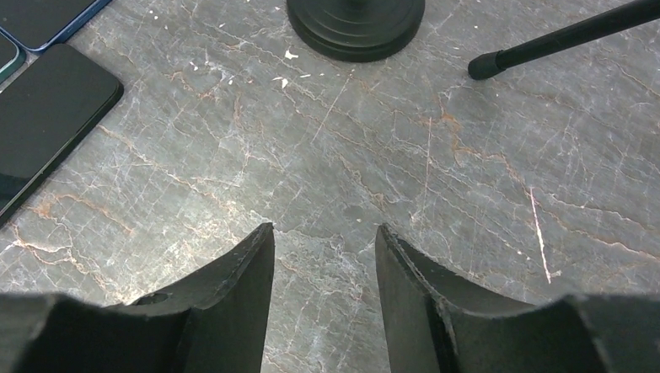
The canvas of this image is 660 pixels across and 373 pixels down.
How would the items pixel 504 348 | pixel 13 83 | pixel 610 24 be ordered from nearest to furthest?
pixel 504 348 → pixel 610 24 → pixel 13 83

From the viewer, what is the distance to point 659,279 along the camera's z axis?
251mm

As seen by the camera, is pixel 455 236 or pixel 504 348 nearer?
pixel 504 348

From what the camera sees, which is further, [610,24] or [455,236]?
[455,236]

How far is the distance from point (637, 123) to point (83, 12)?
1.469ft

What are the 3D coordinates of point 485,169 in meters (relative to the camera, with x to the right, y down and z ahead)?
(0.116, -0.012, 0.270)

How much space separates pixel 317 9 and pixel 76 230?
0.244 meters

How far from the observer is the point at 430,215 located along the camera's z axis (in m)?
0.261

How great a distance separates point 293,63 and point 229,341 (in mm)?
251

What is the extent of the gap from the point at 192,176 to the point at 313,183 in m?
0.089

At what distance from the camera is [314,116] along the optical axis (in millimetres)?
280

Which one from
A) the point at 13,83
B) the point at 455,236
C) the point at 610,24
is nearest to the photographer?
the point at 610,24

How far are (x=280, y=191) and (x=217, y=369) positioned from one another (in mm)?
199

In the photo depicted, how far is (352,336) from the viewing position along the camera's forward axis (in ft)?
0.790

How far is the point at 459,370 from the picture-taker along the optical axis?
6.0 cm

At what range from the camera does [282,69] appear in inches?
11.41

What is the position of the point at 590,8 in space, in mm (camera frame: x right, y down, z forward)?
(220, -150, 306)

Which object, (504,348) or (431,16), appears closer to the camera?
(504,348)

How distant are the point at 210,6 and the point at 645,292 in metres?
0.392

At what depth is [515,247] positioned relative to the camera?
0.256 metres

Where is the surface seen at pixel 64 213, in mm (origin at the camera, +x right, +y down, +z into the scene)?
(-192, 19, 260)

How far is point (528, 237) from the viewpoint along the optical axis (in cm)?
25.8

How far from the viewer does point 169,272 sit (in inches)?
9.85
